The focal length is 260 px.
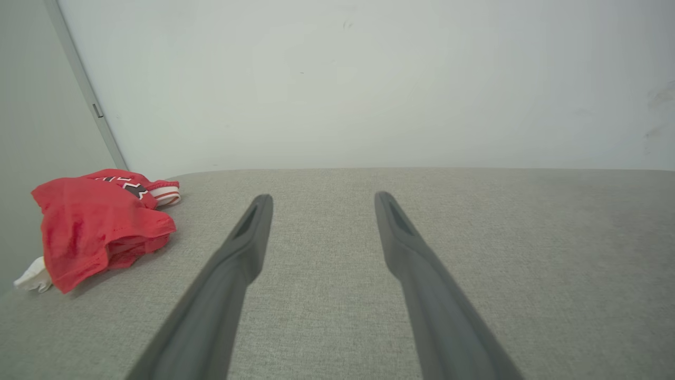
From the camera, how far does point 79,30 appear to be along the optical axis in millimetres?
574

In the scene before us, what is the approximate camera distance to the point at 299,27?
55.0 cm

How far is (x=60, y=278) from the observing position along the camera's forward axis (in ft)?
0.782

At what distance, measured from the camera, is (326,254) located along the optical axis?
0.915 ft

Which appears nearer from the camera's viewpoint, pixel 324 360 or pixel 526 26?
pixel 324 360

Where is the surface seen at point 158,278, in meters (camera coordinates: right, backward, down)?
(-0.187, -0.263, 0.102)

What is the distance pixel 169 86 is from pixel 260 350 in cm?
66.7

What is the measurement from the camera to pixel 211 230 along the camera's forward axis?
328 mm

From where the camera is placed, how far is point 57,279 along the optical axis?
23.6 cm

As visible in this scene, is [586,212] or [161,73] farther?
[161,73]

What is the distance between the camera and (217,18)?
55.1 cm

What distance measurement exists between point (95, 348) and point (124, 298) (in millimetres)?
49

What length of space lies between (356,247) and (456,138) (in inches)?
18.76

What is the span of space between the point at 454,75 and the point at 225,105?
1.792 ft

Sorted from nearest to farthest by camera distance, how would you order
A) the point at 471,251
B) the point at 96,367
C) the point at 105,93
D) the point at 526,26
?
the point at 96,367 < the point at 471,251 < the point at 526,26 < the point at 105,93

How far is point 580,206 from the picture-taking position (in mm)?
333

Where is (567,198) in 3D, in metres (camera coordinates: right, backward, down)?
(0.326, -0.353, 0.024)

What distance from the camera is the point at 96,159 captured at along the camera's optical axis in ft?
2.135

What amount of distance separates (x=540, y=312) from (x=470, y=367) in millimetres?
229

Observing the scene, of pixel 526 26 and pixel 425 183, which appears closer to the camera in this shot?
pixel 425 183

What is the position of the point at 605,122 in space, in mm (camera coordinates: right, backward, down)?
(642, -585, -142)

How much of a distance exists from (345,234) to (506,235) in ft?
0.603

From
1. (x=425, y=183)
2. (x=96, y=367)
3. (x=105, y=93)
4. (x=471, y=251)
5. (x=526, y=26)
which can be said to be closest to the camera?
(x=96, y=367)
